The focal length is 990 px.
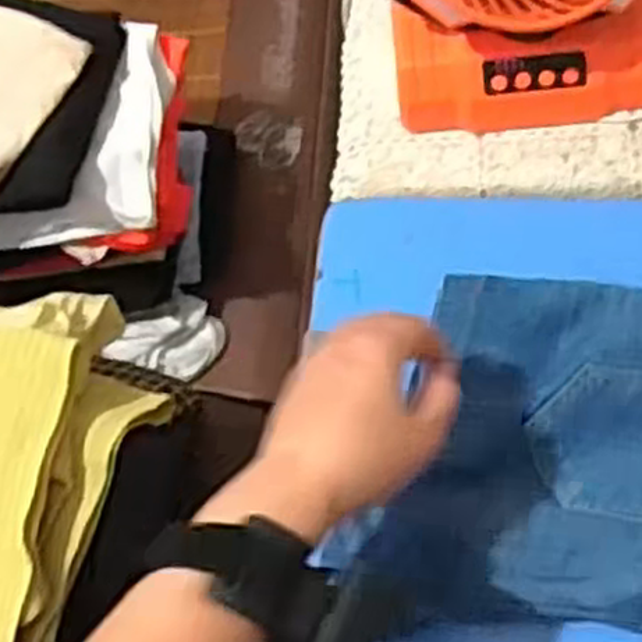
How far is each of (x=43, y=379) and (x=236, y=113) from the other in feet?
2.05

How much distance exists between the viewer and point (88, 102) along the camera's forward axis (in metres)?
0.87

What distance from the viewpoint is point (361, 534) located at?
52.6 cm

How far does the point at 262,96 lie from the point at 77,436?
65.0 cm

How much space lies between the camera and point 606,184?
2.176ft

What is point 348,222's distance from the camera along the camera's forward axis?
0.67m

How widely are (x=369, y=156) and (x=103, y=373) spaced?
0.23 m

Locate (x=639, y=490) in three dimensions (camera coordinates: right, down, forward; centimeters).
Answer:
(17.5, 9.4, 52.2)

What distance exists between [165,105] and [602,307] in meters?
0.47

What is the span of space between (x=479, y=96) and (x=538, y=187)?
7.4 centimetres

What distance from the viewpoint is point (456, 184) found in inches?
27.08

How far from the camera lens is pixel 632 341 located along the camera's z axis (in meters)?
0.55

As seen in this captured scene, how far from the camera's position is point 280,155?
1125mm

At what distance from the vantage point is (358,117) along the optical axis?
0.72m

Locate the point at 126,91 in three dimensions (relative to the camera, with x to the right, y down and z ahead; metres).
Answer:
(-0.164, -0.199, 0.891)

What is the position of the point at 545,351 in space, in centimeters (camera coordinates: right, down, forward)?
(13.0, 1.8, 56.0)

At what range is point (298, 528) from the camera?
397mm

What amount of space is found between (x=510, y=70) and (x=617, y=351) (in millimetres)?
217
